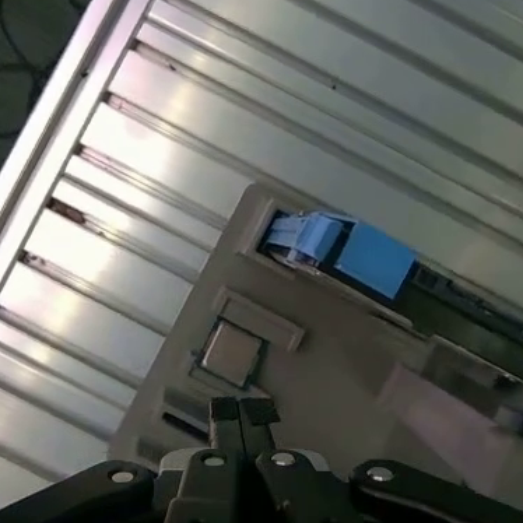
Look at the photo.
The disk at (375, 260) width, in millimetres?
26 millimetres.

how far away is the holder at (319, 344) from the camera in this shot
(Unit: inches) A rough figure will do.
14 inches.

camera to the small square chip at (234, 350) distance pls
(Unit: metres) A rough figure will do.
0.35 metres.

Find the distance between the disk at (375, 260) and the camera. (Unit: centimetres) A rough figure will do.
21 centimetres.

